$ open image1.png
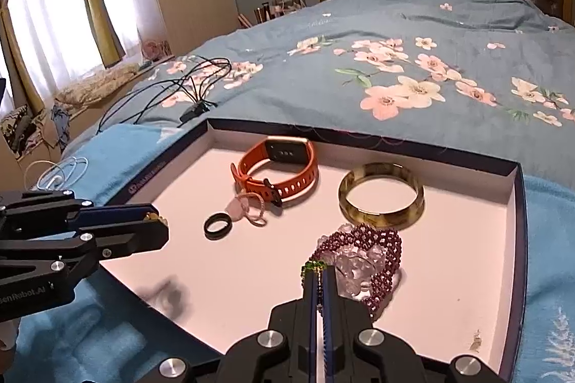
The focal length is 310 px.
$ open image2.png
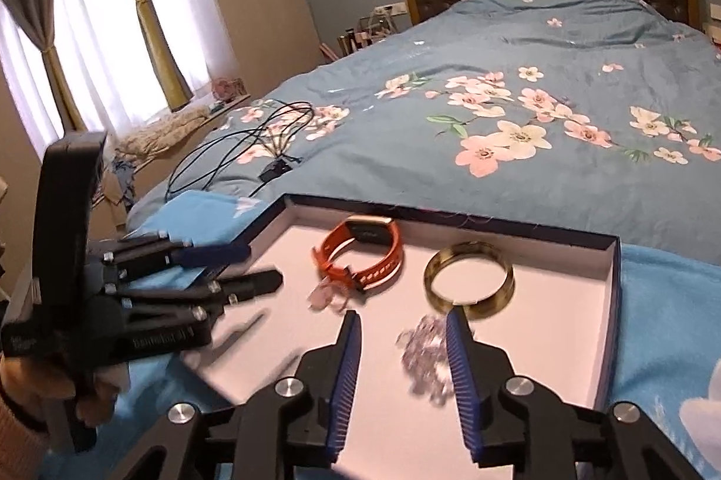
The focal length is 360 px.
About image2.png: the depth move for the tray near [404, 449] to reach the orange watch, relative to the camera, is farther
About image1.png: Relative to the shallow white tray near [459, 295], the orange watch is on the left in the image.
